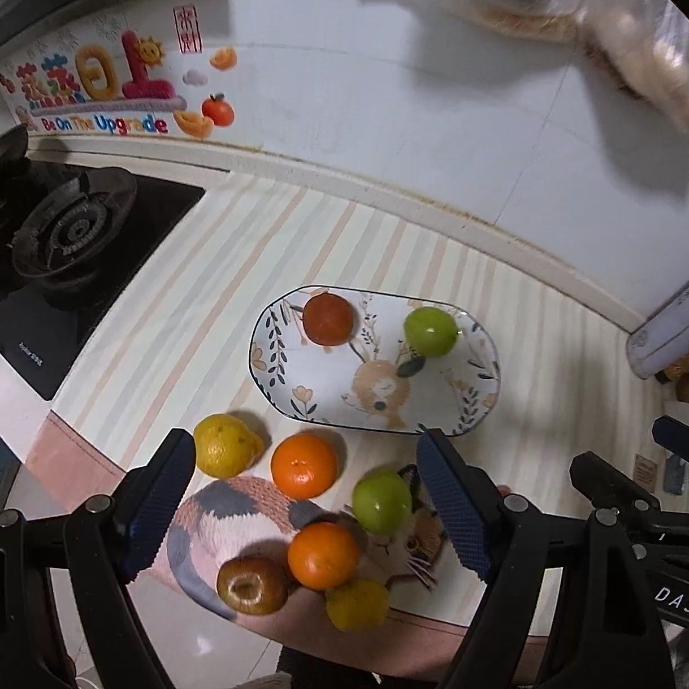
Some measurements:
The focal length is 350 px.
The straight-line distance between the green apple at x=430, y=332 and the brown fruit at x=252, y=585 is 29.5cm.
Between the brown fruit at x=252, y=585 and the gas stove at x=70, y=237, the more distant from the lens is the gas stove.
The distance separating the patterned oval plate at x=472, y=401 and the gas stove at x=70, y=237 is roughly 62.5cm.
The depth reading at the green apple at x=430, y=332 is 34.2cm.
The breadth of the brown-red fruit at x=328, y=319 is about 5.6cm.
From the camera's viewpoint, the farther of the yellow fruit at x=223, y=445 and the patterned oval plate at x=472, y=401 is the patterned oval plate.
